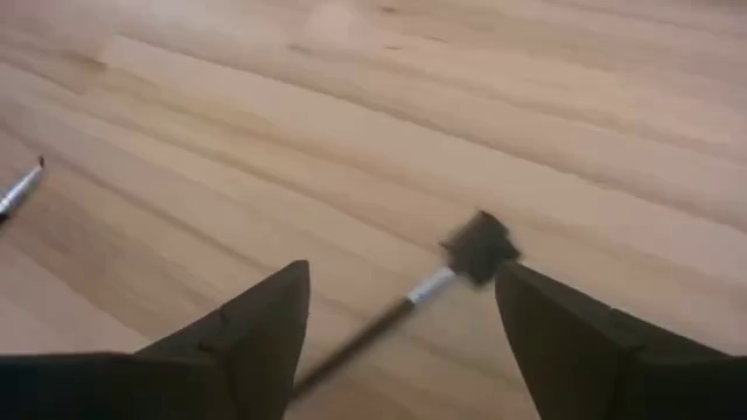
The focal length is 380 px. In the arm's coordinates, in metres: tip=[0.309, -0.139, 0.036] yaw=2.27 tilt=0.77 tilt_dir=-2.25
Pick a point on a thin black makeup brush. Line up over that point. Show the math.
Thin black makeup brush: at (460, 263)
Going straight down, the gripper lands at: (419, 303)
Offset right in the picture ≈ 0.017 m
Offset up in the picture ≈ 0.016 m
Picture right, in the arm's axes = (cos(yaw), sin(yaw)) = (cos(2.27), sin(2.27)) = (-0.644, 0.765)
Picture up, in the arm's axes = (-sin(yaw), cos(yaw)) = (-0.765, -0.644)
Move = offset right · picture right + offset up · picture up = 0.017 · (-0.644, 0.765) + 0.016 · (-0.765, -0.644) = (-0.023, 0.003) m
Goal = tip + move = (0.309, -0.139) + (-0.023, 0.003) = (0.286, -0.136) m
Length of the move = √((-0.023)² + 0.003²) = 0.023 m
Lined up to begin with (within 0.02 m)? 0.023 ≥ 0.02, so no
